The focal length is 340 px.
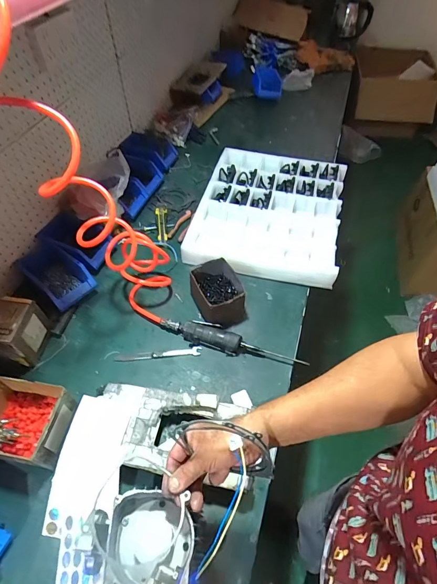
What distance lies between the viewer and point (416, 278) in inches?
72.73

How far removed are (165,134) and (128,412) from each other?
1.005m

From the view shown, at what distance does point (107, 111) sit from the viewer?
112.0 centimetres

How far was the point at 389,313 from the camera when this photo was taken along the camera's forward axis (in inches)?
72.55

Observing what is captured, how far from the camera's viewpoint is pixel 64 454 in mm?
625

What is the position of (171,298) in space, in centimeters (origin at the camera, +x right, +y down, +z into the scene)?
(-12.8, 1.6, 91.1)

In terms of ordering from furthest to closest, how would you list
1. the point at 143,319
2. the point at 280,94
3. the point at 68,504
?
the point at 280,94 > the point at 143,319 > the point at 68,504

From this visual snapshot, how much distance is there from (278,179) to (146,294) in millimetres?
571

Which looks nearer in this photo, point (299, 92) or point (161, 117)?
point (161, 117)

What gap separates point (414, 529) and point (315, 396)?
205 millimetres

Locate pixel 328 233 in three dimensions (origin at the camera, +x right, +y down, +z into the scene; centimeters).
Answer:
(32.6, -17.4, 99.9)

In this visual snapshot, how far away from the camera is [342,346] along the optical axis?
1.855 metres

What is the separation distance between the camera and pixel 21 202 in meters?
0.825

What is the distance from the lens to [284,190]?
3.604ft

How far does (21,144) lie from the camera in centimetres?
78.0

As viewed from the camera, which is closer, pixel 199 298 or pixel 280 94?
pixel 199 298

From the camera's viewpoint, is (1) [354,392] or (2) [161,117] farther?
(2) [161,117]

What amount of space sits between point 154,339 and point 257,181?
0.639 metres

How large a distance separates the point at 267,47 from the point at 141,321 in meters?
1.419

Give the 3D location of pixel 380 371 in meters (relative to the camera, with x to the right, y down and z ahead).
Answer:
(0.194, 0.095, 0.402)

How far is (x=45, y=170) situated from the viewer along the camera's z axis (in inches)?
34.34

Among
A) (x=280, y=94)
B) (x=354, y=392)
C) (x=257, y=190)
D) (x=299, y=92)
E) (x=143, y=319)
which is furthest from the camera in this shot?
(x=299, y=92)

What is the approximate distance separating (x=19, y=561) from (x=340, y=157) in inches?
101.47
